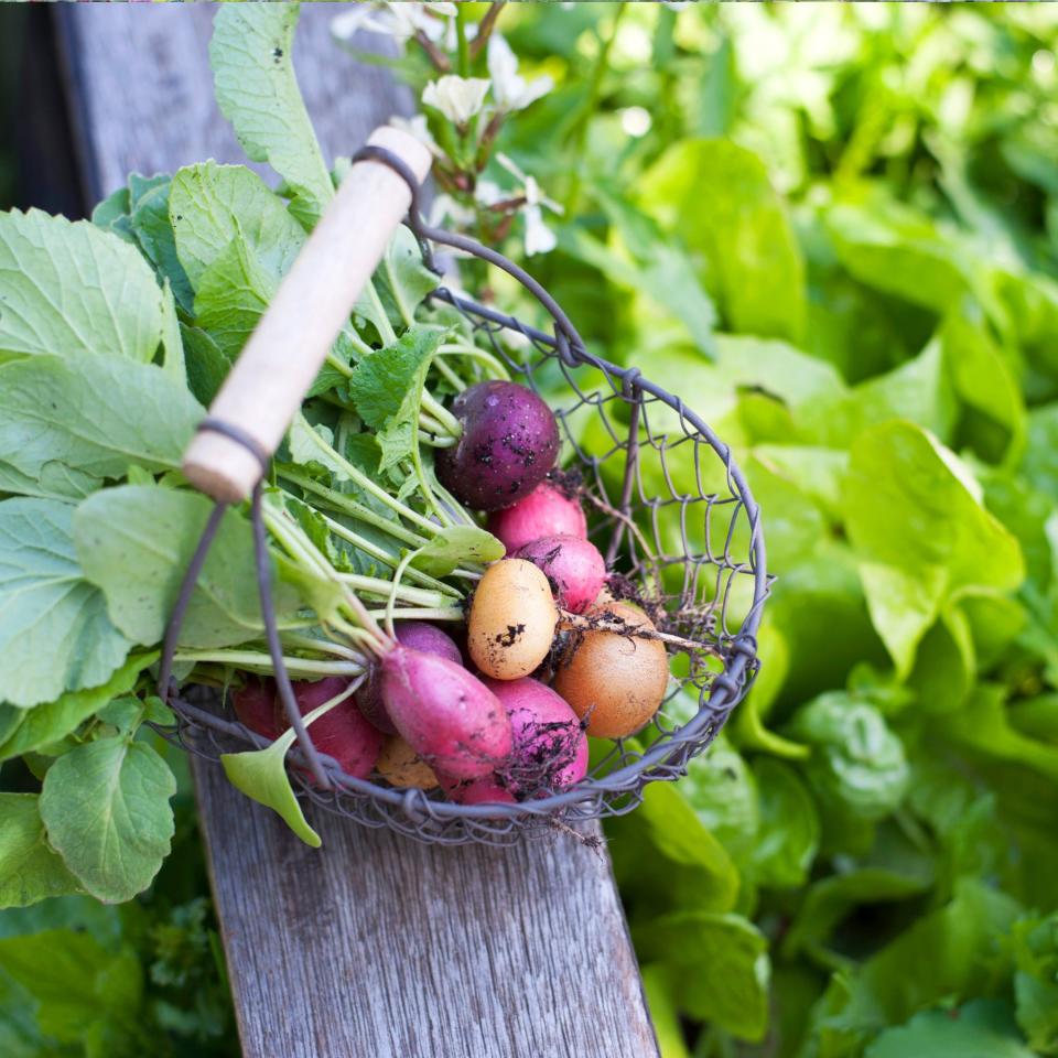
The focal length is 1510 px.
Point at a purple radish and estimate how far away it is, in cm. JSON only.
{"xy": [444, 713], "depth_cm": 49.2}
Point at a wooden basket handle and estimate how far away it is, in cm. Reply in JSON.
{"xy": [302, 321], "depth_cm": 45.4}
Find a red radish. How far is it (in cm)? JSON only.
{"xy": [530, 748], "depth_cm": 51.7}
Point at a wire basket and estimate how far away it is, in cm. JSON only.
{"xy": [638, 538], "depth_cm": 60.1}
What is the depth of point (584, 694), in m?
0.543
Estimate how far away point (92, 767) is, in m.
0.512
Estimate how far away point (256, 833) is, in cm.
60.5
